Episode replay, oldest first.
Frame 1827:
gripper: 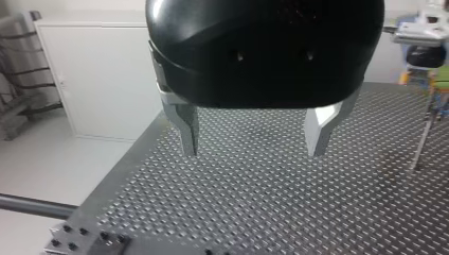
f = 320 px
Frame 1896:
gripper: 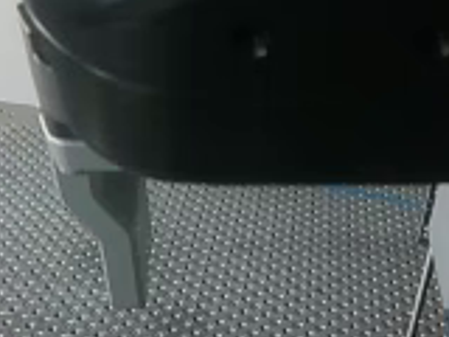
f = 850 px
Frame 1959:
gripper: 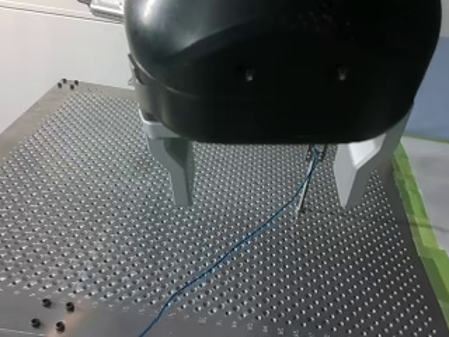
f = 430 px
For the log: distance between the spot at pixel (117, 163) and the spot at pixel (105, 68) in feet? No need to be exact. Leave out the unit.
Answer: 3
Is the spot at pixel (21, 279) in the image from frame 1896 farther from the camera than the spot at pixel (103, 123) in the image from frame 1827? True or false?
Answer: False.
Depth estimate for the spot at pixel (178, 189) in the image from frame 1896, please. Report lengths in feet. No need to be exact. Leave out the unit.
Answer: 3
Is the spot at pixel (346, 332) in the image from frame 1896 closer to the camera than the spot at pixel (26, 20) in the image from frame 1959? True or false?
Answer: True.
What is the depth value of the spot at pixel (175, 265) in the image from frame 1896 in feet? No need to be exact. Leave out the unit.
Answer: 3
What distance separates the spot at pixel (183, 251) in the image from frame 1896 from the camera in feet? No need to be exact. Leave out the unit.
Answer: 3
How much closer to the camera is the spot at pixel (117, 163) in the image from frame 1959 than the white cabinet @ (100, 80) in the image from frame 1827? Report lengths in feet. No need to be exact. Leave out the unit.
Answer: 3
